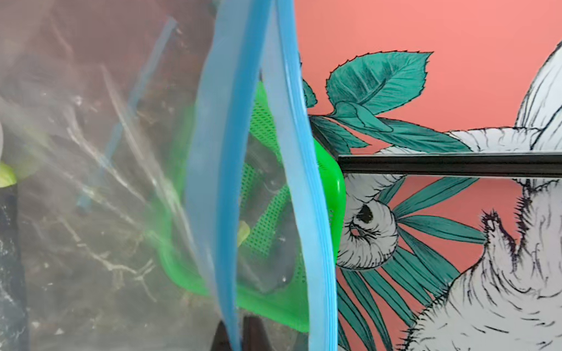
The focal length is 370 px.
Looking at this photo, what's the depth of pixel [379, 21], in inches?
It's roughly 22.4 in from the lens.
Quick one: pixel [349, 57] or pixel [420, 236], which is farther out from the camera?
Looks like pixel [420, 236].
Distance of pixel [522, 230] from the lens, in inches?
Close to 29.0 in.
How far does pixel [498, 193] lie from the point of view of this shot, in inches?
It's about 30.9 in away.
Which sits closer to the camera, pixel [533, 288] or pixel [491, 164], in this frame?
Pixel [533, 288] is nearer the lens.
